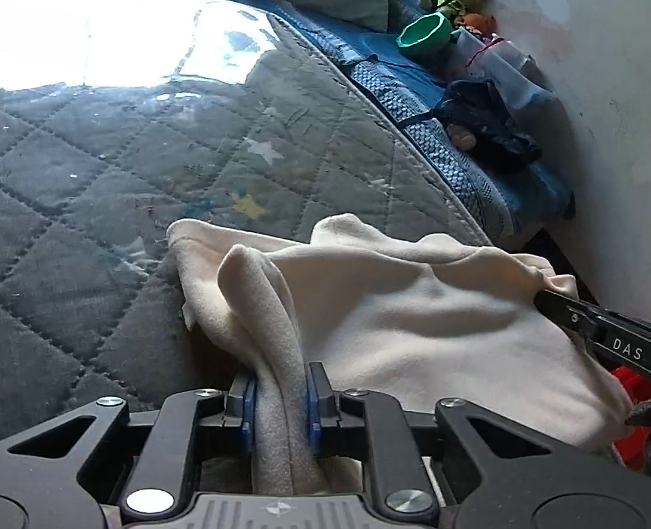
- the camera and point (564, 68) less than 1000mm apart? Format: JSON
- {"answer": false}
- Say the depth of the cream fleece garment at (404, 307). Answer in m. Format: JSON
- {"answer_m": 0.21}
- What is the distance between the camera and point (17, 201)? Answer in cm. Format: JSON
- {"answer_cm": 18}
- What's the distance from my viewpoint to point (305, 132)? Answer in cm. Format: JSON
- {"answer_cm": 33}
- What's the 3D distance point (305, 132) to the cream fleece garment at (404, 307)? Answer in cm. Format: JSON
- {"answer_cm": 18}
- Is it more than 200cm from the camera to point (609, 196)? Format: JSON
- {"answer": false}
